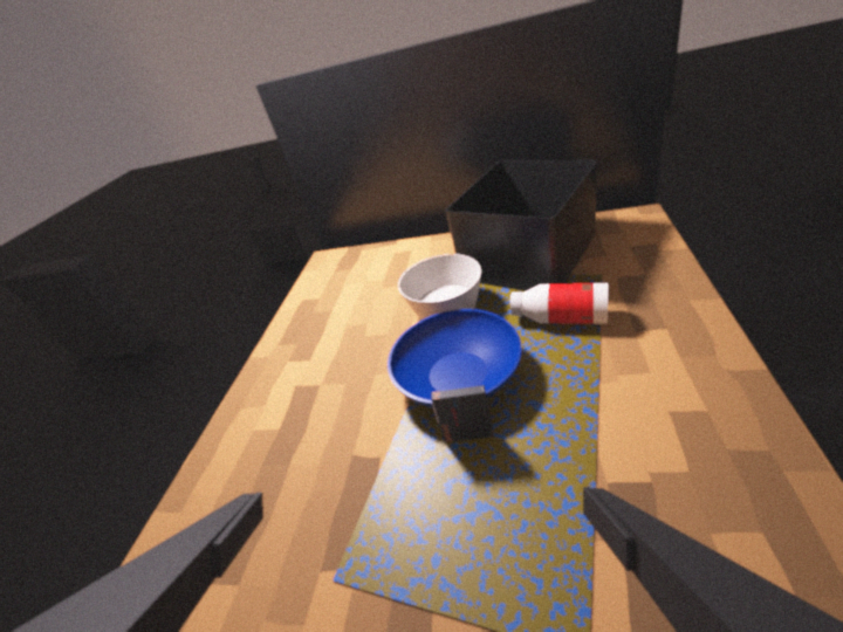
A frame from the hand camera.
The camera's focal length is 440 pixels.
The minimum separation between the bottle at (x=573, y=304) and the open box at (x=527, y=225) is 1 inch.
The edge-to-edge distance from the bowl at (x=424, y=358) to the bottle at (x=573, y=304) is 1 inch.
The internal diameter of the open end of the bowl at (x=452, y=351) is 6 inches.
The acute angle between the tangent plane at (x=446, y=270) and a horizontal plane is 74°.
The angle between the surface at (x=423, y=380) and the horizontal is 26°.
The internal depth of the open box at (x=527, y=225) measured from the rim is 5 inches.
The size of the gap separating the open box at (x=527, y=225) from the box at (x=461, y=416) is 9 inches.
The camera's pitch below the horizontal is 36°.
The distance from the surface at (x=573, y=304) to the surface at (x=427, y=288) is 9 inches.
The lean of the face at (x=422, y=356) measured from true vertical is 60°.
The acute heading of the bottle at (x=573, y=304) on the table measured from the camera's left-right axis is 17°.
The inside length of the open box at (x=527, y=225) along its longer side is 7 inches.
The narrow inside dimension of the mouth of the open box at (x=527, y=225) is 6 inches.
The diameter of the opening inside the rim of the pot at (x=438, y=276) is 4 inches.
